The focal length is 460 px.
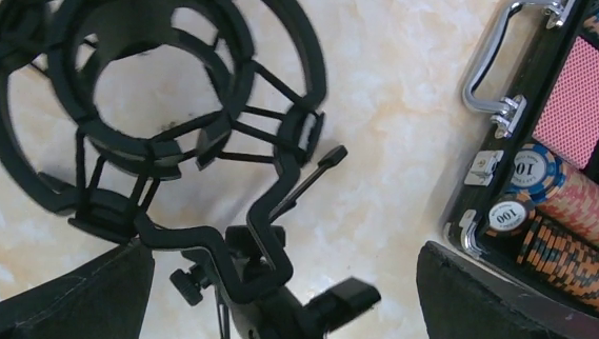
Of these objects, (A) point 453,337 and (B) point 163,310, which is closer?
(A) point 453,337

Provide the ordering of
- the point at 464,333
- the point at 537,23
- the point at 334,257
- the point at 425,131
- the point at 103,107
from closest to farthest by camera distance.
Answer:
1. the point at 464,333
2. the point at 103,107
3. the point at 334,257
4. the point at 425,131
5. the point at 537,23

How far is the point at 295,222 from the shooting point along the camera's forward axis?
12.64 inches

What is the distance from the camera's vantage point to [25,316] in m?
0.08

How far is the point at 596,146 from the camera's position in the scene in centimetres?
37.9

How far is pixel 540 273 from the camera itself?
0.34m

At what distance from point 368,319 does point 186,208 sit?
0.515 feet

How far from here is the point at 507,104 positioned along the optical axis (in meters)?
0.33

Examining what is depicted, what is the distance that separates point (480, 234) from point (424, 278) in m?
0.20

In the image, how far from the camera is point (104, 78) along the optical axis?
0.941ft

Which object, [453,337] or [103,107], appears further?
[103,107]

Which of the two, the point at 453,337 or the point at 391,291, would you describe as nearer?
the point at 453,337

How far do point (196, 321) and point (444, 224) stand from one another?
0.655ft

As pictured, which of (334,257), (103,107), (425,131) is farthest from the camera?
(425,131)

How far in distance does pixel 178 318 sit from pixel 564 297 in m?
0.29

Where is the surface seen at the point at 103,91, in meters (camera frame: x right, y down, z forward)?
(-0.125, -0.050, 0.286)

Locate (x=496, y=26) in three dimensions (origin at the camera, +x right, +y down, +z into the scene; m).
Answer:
(0.153, -0.111, 0.366)

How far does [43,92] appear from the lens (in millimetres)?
276

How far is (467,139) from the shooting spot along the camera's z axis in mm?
364

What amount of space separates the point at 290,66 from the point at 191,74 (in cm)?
6.9

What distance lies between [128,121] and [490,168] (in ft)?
0.81

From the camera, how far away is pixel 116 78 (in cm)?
28.9

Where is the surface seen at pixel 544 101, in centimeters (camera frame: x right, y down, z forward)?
(17.5, -4.8, 33.5)
